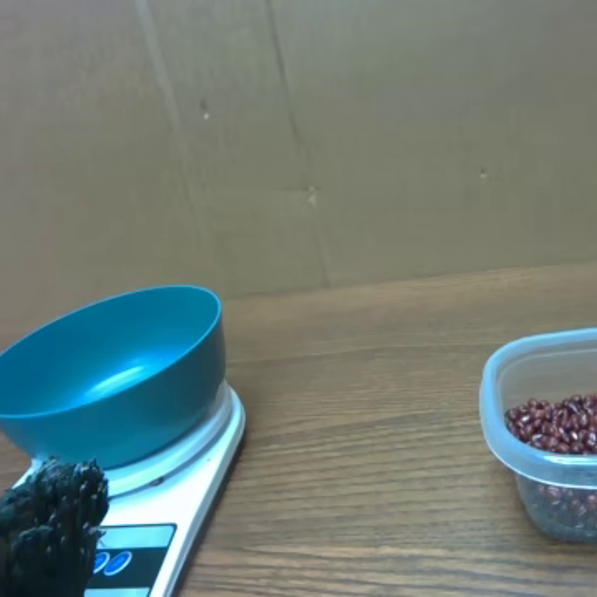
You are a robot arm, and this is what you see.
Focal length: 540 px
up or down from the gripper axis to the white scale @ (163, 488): down
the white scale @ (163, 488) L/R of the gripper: left
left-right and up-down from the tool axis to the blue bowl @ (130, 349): 20.5 cm to the left / 15.7 cm down
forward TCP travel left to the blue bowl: 32.0 cm
